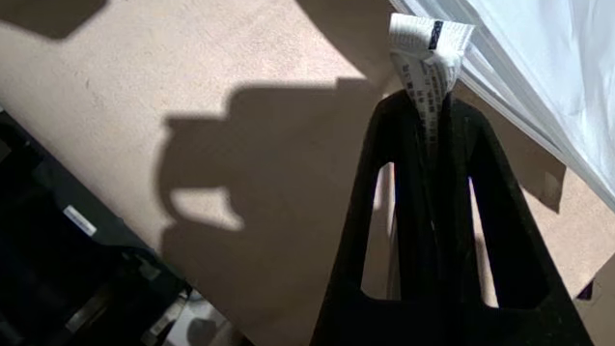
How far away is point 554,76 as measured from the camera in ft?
0.456

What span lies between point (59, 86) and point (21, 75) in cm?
1.4

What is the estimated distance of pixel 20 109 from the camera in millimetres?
232

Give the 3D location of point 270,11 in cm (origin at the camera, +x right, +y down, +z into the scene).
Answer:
(-1.3, -5.8, 22.2)

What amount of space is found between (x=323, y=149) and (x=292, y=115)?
1.7 centimetres

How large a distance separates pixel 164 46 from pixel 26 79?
0.049 metres

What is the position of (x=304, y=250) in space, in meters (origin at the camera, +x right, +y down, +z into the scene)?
(-0.001, 0.028, 0.230)

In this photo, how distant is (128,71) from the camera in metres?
0.222

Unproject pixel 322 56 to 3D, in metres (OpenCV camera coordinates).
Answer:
(0.006, -0.043, 0.224)

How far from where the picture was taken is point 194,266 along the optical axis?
0.763 ft

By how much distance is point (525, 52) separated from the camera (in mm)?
135

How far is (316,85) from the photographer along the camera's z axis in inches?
8.85

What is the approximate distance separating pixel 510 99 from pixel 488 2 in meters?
0.022

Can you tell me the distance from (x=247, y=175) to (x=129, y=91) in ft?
0.164

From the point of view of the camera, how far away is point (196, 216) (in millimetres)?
228

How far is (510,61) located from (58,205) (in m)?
0.734

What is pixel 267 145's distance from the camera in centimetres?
22.6

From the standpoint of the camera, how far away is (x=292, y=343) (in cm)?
23.8
